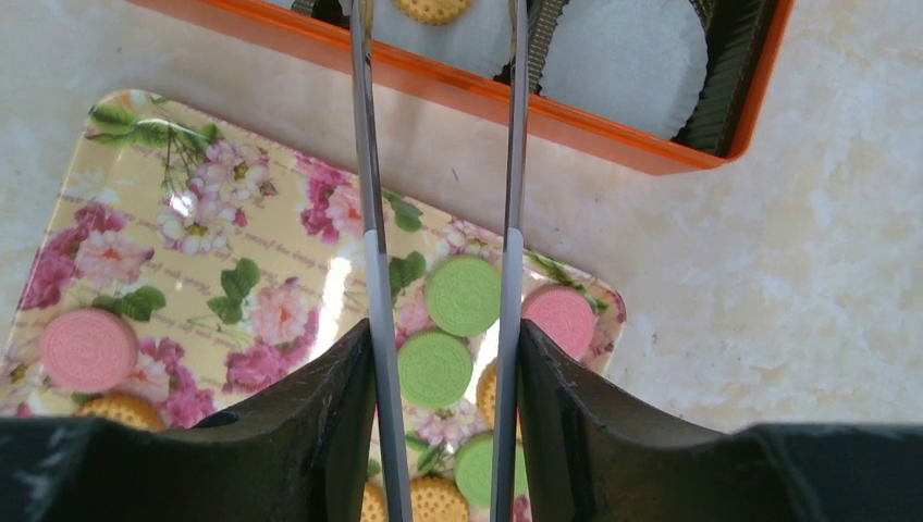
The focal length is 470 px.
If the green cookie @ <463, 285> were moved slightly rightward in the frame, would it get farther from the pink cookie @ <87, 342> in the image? yes
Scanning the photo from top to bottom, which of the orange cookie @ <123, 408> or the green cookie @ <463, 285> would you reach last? the orange cookie
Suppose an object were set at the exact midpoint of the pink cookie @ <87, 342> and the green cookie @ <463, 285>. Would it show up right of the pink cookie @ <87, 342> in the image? yes
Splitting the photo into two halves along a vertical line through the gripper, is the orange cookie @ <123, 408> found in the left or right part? left
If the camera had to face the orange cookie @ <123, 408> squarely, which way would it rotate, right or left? left
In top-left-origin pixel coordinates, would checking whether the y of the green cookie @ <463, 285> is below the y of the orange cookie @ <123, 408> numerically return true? yes
